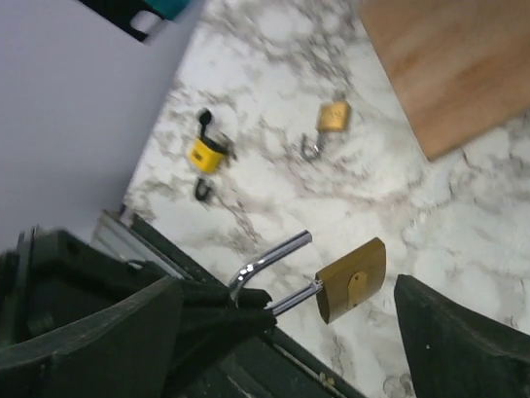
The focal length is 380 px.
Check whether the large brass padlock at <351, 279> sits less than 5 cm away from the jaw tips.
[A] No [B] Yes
[A]
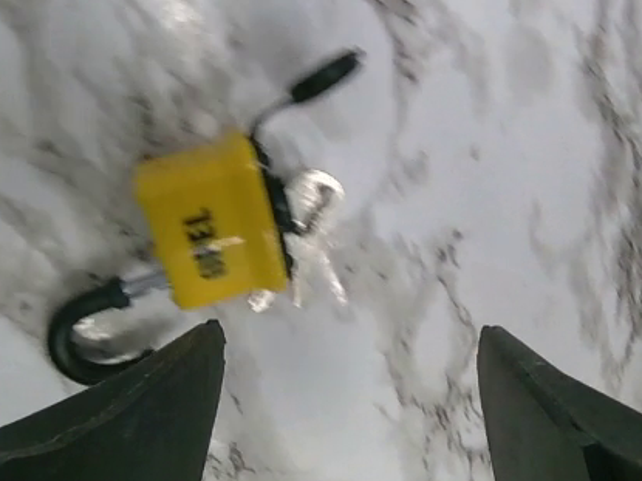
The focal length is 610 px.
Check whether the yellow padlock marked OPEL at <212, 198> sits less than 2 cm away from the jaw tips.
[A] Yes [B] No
[B]
